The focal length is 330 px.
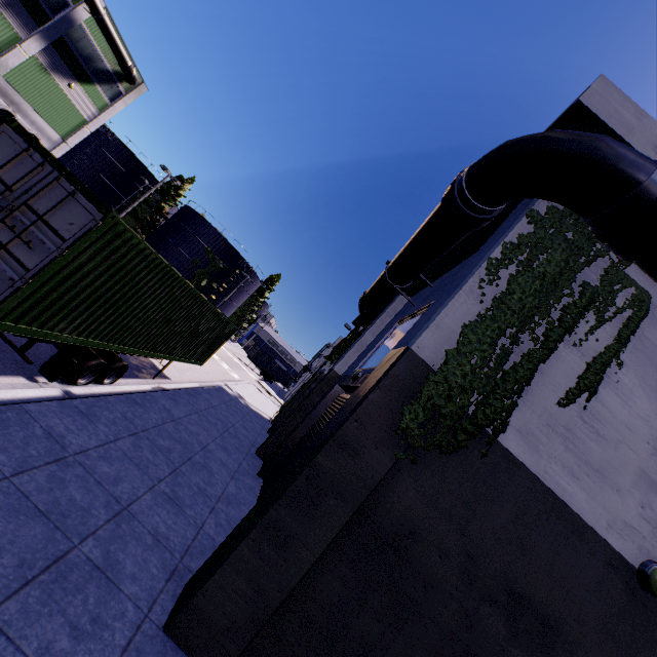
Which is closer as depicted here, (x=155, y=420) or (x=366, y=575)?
(x=366, y=575)

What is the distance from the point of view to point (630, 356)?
5949 mm

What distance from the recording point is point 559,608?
16.9 ft

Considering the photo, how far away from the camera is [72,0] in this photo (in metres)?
25.3

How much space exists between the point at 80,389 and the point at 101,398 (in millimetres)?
541

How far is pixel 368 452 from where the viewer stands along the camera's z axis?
473 cm

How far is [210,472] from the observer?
9.07m

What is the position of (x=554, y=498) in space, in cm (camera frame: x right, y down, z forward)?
(373, 280, 541)

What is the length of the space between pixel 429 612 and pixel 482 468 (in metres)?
2.27

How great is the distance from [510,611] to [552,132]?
749 centimetres

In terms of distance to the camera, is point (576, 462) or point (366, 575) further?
point (576, 462)

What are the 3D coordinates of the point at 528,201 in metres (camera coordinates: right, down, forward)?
(3.68, -2.34, 6.06)

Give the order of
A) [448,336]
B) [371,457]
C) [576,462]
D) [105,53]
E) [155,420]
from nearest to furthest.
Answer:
[371,457] → [448,336] → [576,462] → [155,420] → [105,53]

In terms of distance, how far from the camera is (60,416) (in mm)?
6051

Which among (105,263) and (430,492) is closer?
(430,492)

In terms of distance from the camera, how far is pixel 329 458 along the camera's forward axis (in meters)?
4.66

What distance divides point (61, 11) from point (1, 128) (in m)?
33.5

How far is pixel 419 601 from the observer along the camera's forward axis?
496cm

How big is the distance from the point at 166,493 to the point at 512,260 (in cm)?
783

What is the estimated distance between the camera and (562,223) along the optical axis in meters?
5.59

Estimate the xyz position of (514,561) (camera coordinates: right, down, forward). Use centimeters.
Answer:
(295, 368, 520)

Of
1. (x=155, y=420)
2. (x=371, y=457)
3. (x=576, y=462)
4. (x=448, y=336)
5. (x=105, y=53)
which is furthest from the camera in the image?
(x=105, y=53)

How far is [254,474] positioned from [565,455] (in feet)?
31.4
